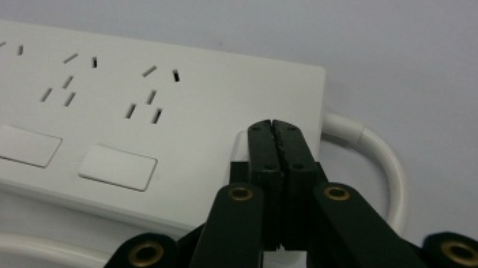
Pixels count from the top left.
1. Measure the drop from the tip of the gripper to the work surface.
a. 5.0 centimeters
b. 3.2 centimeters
b. 3.2 centimeters
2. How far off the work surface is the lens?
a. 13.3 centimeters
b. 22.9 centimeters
a. 13.3 centimeters
